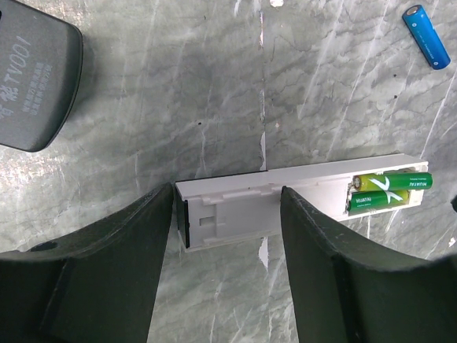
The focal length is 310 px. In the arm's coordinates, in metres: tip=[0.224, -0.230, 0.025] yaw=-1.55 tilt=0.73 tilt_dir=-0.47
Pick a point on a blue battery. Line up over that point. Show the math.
Blue battery: at (416, 20)
Where the gripper would land: (225, 192)
Offset right in the picture: about 0.114 m
Offset up in the picture: about 0.087 m
Picture right, in the arm's axes = (cos(yaw), sin(yaw)) = (cos(-1.55), sin(-1.55)) = (0.021, -1.000)
Picture up, in the arm's axes = (-sin(yaw), cos(yaw)) = (1.000, 0.021)
Move = offset right * picture right + offset up * picture up = 0.114 * (0.021, -1.000) + 0.087 * (1.000, 0.021) = (0.089, -0.112) m
Goal = tip + move = (0.224, -0.230) + (0.089, -0.112) = (0.313, -0.342) m
Distance to move = sqrt(0.089^2 + (-0.112)^2) = 0.143 m
Lined up already (within 0.02 m)? 0.143 >= 0.02, so no
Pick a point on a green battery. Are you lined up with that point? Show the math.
Green battery: at (395, 181)
Where the gripper would land: (225, 192)
Offset right in the picture: about 0.098 m
Offset up in the picture: about -0.002 m
Picture right, in the arm's axes = (cos(yaw), sin(yaw)) = (cos(-1.55), sin(-1.55)) = (0.021, -1.000)
Picture up, in the arm's axes = (-sin(yaw), cos(yaw)) = (1.000, 0.021)
Move = offset right * picture right + offset up * picture up = 0.098 * (0.021, -1.000) + (-0.002) * (1.000, 0.021) = (0.000, -0.098) m
Goal = tip + move = (0.224, -0.230) + (0.000, -0.098) = (0.224, -0.328) m
Distance to move = sqrt(0.000^2 + (-0.098)^2) = 0.098 m
Lined up (within 0.02 m)? 0.098 >= 0.02, so no
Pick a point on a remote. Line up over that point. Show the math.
Remote: at (33, 47)
Where the gripper would land: (225, 192)
Offset right in the picture: about -0.070 m
Offset up in the picture: about 0.063 m
Picture right, in the arm's axes = (cos(yaw), sin(yaw)) = (cos(-1.55), sin(-1.55)) = (0.021, -1.000)
Picture up, in the arm's axes = (-sin(yaw), cos(yaw)) = (1.000, 0.021)
Move = offset right * picture right + offset up * picture up = -0.070 * (0.021, -1.000) + 0.063 * (1.000, 0.021) = (0.062, 0.071) m
Goal = tip + move = (0.224, -0.230) + (0.062, 0.071) = (0.286, -0.159) m
Distance to move = sqrt(0.062^2 + 0.071^2) = 0.094 m
Lined up already (within 0.02 m)? 0.094 >= 0.02, so no
